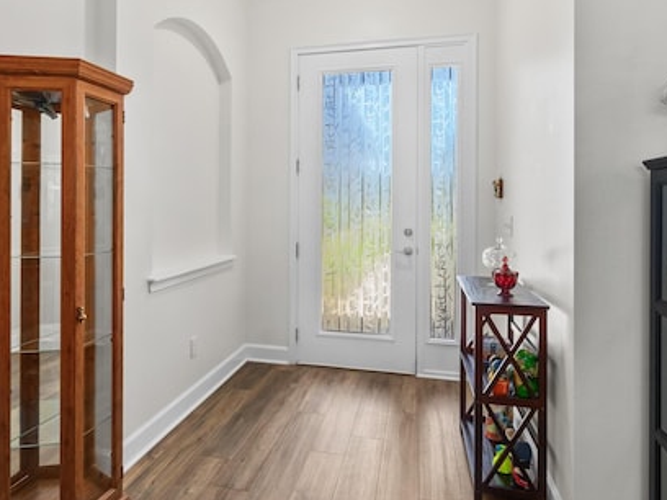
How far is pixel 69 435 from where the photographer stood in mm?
1710

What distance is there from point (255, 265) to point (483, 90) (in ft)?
7.39

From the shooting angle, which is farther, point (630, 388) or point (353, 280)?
point (353, 280)

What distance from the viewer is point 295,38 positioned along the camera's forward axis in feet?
11.9

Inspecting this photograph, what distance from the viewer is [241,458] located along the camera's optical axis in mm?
2473

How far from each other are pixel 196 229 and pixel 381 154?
1.52 m

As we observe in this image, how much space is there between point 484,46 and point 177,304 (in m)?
2.84

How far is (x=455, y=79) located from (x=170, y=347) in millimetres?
2754

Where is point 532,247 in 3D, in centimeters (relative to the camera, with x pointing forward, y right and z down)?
(243, 101, -2)

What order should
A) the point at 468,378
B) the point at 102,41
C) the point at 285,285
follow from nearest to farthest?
the point at 102,41 < the point at 468,378 < the point at 285,285

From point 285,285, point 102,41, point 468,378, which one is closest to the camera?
point 102,41

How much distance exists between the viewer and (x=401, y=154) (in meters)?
3.56

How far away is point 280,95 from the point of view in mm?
3704

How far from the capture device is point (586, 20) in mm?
1688

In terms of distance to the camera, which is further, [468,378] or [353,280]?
[353,280]

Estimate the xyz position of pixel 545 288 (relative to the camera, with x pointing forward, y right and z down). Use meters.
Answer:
(2.20, 0.96, 0.17)

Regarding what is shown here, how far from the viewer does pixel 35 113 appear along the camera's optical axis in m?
1.65

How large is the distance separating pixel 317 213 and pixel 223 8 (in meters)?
1.70

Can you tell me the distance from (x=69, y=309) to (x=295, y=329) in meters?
2.31

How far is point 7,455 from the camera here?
1647mm

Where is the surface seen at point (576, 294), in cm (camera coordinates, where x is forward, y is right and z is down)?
(177, 89, 16)

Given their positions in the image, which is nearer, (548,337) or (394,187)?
(548,337)

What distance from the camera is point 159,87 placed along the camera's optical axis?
264 cm
